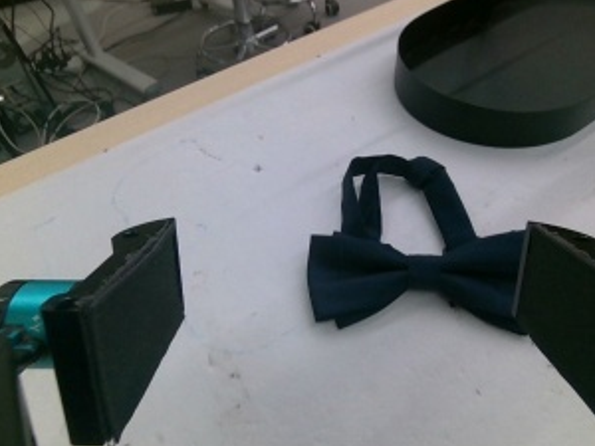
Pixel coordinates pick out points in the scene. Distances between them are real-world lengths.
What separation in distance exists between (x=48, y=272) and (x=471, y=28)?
0.395 meters

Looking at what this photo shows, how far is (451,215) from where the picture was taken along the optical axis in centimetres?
24.3

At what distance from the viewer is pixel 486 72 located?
1.144 feet

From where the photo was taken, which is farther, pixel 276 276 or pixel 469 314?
pixel 276 276

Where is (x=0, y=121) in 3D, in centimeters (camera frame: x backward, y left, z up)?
(-132.6, 90.8, 31.0)

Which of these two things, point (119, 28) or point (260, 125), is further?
point (119, 28)

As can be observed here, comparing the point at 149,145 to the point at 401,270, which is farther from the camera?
the point at 149,145

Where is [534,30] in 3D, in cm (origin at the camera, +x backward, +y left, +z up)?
(-38.5, -21.6, 17.5)

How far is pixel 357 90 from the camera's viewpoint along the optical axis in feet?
1.146

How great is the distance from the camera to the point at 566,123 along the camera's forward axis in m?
0.277

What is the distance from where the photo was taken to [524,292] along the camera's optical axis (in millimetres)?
96

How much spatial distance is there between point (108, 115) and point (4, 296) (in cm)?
155.5

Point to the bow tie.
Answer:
[411,268]

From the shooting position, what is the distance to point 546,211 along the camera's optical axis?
253 millimetres

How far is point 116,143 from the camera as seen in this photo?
0.363 m

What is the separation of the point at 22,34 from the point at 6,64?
2.429 feet

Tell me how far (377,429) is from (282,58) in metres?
0.352

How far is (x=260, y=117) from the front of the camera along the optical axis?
33.8cm
